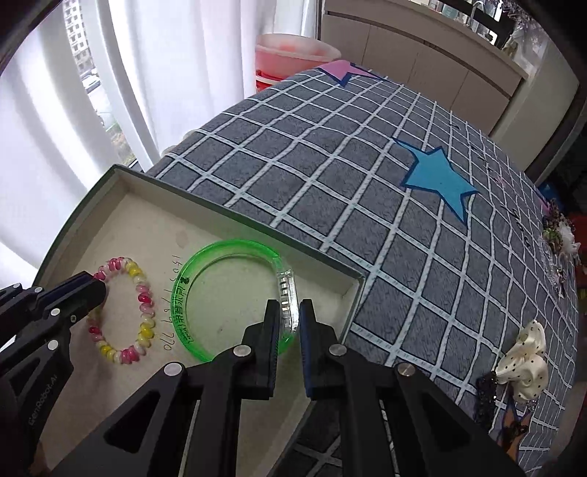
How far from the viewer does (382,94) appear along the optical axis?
0.290 meters

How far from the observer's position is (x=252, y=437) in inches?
3.84

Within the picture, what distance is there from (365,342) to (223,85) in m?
0.878

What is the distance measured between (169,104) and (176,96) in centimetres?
3.6

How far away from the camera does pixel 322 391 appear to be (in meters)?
0.063

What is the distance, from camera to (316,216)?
0.168 m

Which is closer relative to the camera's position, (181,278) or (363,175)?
(181,278)

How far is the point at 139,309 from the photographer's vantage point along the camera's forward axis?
0.123m

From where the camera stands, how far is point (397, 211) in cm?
17.6

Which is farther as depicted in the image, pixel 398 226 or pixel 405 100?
pixel 405 100

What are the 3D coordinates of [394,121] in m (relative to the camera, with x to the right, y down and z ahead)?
(0.148, -0.178, 0.248)

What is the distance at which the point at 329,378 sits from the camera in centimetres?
6.6

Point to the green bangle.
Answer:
[190, 283]

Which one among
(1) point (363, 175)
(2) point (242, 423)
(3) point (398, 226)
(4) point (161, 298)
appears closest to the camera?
(2) point (242, 423)

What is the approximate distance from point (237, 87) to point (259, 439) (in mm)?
947

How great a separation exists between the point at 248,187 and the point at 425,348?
7.20 inches

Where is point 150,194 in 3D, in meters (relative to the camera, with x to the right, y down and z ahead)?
(-0.106, -0.044, 0.149)

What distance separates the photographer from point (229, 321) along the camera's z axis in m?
0.124
